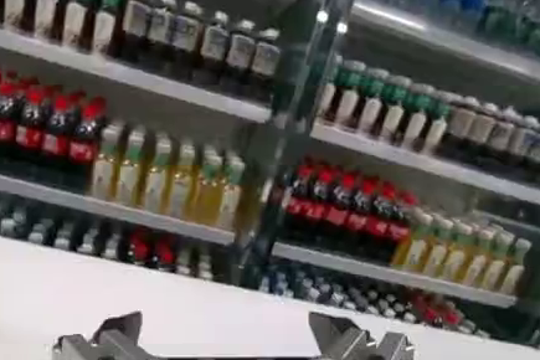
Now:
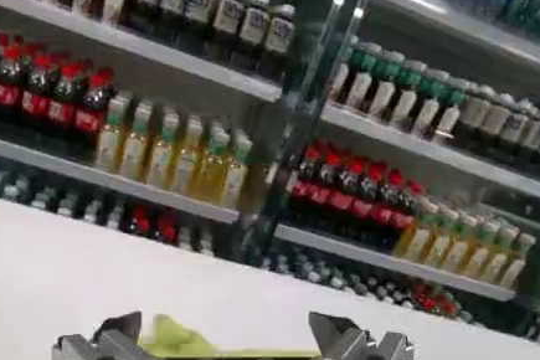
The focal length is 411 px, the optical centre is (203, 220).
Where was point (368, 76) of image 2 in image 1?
[354, 93]
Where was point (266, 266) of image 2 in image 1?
[264, 285]
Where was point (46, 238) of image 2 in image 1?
[43, 274]
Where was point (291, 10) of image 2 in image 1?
[275, 34]
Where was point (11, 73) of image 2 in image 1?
[5, 109]
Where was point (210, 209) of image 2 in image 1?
[207, 231]
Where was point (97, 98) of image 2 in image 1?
[90, 128]
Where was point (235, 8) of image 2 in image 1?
[220, 35]
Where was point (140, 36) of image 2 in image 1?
[130, 67]
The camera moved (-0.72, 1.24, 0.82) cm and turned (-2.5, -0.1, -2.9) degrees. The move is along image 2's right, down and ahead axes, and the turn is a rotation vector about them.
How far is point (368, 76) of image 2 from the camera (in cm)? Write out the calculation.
In image 1: (354, 93)
Lens distortion: small
Corrected for the turn = (354, 93) rotated by (2.5, 0.1, 2.9) degrees = (364, 81)
Shift in y = 81 − 76 = 5 px, too small to triangulate
Depth ≈ 113.9 cm
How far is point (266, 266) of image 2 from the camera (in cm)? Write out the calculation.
In image 1: (264, 285)
Lens distortion: small
Corrected for the turn = (264, 285) rotated by (2.5, 0.1, 2.9) degrees = (261, 270)
Shift in x = 261 − 266 = -5 px, too small to triangulate
Depth ≈ 127.9 cm
